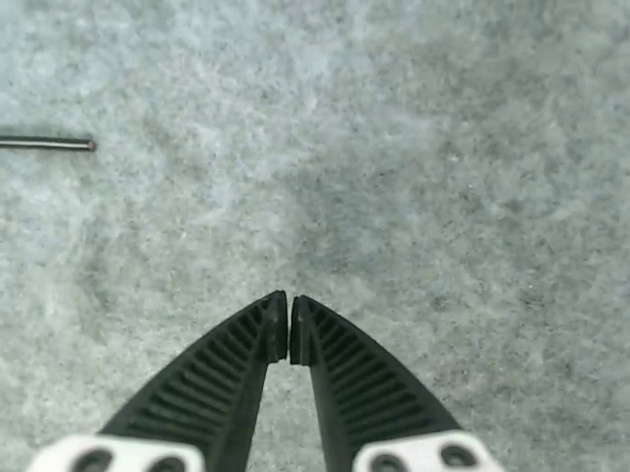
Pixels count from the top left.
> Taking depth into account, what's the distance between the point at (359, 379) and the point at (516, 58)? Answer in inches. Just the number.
3.9
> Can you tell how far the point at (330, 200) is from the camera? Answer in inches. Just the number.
5.3
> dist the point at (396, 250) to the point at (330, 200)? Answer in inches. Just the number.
1.0
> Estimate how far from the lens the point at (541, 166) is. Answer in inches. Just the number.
5.2
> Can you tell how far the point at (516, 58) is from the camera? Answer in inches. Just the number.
5.0
